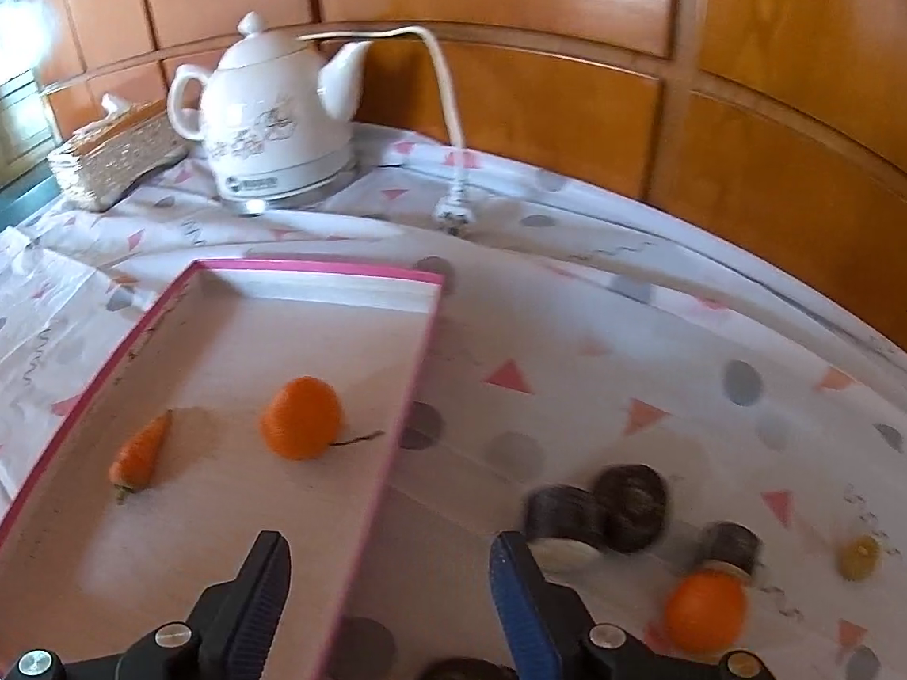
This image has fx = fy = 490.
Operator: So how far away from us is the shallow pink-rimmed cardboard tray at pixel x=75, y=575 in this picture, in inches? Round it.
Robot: ~8in
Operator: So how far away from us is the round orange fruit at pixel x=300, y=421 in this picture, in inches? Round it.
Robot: ~8in
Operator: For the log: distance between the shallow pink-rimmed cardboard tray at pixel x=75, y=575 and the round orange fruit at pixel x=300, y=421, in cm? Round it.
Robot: ~15cm
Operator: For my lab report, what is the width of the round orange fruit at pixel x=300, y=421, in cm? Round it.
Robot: ~3cm
